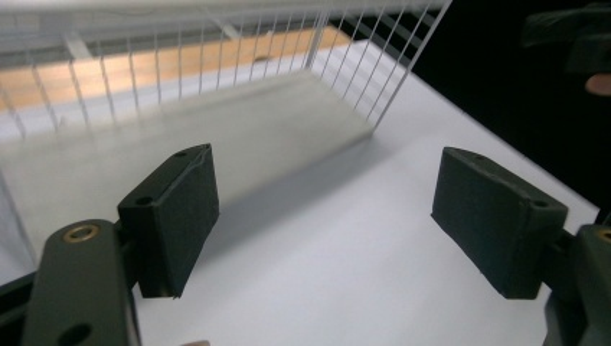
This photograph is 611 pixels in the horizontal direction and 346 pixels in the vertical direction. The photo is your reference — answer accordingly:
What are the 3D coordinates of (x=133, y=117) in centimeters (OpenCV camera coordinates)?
(-18.6, -6.0, 33.6)

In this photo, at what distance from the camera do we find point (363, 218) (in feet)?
1.178

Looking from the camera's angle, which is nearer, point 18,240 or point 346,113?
point 18,240

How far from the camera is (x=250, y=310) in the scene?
0.854 ft

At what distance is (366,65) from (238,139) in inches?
13.63

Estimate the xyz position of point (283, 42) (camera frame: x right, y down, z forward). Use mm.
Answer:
(-39, -227, 543)

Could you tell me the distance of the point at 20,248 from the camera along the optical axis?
23.1 cm

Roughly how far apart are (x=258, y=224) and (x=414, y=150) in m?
0.273

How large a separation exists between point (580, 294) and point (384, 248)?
284 mm

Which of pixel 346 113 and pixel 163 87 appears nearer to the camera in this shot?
pixel 163 87

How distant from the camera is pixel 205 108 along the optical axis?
1.232 feet

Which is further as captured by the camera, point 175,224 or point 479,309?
point 479,309

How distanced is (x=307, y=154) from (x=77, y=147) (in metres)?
0.235

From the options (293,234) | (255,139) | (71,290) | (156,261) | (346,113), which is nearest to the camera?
(71,290)

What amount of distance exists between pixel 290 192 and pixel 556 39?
28.6 centimetres

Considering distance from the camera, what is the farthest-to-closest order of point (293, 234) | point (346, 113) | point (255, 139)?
point (346, 113) → point (255, 139) → point (293, 234)

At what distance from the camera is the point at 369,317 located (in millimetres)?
286

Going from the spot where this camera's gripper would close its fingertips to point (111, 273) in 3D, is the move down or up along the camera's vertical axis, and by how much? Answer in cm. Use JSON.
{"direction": "down", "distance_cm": 2.2}

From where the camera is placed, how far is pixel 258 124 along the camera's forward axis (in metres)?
0.386

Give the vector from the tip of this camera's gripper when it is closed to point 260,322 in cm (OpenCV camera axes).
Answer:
(-4.2, 12.7, 14.9)

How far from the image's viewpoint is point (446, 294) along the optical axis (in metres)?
0.326

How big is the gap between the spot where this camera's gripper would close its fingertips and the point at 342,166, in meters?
0.299

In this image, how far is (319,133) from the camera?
409 millimetres

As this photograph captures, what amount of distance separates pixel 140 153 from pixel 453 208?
11.82 inches

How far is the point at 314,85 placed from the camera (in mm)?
475

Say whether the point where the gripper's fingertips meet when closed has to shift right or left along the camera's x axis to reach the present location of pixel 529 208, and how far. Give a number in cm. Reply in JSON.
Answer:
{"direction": "right", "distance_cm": 4.8}

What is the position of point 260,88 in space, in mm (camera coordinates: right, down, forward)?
(-63, -117, 432)
